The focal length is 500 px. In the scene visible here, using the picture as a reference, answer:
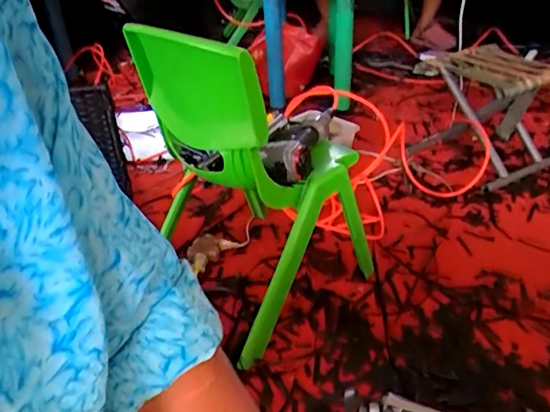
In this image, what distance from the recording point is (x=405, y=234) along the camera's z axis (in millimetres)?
1210

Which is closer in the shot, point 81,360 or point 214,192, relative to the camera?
point 81,360

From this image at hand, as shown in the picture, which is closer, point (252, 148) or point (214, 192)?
point (252, 148)

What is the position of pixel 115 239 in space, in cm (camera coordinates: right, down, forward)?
(-7.8, 1.7, 24.6)

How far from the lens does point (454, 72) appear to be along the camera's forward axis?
4.923 feet

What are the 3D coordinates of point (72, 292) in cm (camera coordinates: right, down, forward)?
(-8.6, 3.7, 21.2)

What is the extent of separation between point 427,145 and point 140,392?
1.404 meters

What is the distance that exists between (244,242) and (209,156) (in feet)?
1.097

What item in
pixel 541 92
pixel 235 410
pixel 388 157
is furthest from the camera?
pixel 541 92

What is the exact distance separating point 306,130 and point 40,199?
0.781 meters

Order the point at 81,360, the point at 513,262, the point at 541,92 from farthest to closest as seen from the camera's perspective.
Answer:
the point at 541,92 > the point at 513,262 > the point at 81,360

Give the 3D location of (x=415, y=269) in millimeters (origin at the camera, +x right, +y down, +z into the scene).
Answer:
(300, 135, 1071)

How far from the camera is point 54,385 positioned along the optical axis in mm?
209

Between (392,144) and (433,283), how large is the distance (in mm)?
595

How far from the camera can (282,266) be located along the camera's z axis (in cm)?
90.9

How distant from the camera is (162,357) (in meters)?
0.275

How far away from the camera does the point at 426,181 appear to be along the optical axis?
1385mm

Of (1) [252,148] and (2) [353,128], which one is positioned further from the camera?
(2) [353,128]

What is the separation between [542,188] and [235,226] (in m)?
0.820

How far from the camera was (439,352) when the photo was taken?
879mm

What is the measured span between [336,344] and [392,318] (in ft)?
0.423

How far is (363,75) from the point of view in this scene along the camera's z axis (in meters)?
2.216

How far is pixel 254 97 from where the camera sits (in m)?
0.701
